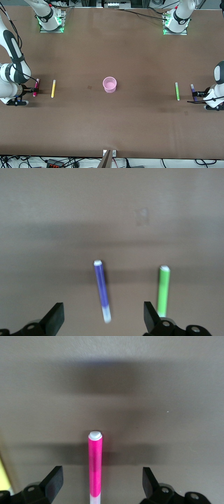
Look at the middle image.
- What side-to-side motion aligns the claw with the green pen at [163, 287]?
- Right by 10.6 cm.
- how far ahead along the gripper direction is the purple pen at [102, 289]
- 10.0 cm.
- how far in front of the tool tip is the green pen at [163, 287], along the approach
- 9.2 cm.
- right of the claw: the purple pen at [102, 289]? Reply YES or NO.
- NO.
